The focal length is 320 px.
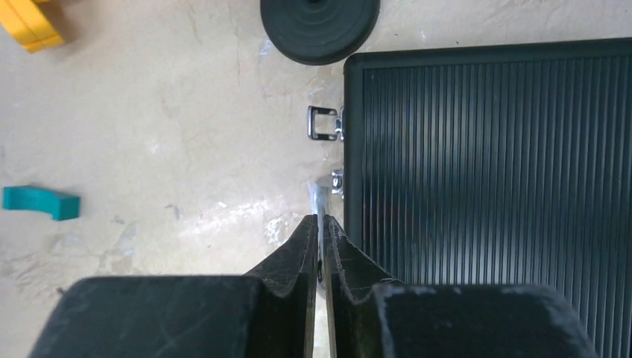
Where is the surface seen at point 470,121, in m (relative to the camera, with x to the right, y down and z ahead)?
(0.102, -0.042, 0.222)

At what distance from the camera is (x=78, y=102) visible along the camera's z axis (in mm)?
354

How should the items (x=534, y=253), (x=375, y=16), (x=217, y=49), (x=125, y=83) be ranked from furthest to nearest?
1. (x=125, y=83)
2. (x=217, y=49)
3. (x=375, y=16)
4. (x=534, y=253)

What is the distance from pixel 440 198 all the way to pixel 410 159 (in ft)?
0.113

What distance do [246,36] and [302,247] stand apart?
277 mm

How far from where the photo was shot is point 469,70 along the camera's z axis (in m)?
0.220

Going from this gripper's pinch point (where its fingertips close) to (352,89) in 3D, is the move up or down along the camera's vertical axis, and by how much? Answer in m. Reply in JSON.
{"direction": "up", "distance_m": 0.094}

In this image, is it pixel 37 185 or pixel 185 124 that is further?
pixel 37 185

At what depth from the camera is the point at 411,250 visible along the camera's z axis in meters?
0.232

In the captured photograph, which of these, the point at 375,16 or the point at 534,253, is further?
the point at 375,16

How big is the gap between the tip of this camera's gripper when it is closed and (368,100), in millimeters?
125

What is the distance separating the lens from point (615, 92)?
206 millimetres

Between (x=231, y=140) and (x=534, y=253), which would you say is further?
(x=231, y=140)

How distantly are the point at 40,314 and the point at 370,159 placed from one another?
0.435 meters

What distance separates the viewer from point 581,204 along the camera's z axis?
0.212 m

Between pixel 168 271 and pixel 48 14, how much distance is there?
312mm

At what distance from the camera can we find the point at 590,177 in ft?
0.691

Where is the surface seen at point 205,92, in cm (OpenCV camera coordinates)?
(-11.8, -9.2, 32.5)

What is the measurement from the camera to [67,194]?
363 millimetres

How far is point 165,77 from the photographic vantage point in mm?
333

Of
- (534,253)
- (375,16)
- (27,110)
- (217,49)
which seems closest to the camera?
(534,253)

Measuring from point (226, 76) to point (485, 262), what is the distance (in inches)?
11.05

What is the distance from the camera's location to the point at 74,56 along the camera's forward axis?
0.351 metres

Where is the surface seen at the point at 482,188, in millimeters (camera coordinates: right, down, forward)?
(111, 3, 222)

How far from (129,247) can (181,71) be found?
7.83 inches

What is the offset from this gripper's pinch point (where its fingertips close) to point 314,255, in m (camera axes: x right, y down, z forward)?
(0.000, -0.003, -0.043)

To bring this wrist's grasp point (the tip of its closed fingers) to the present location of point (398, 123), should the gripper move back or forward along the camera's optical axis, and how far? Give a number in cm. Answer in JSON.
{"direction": "forward", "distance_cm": 8.1}
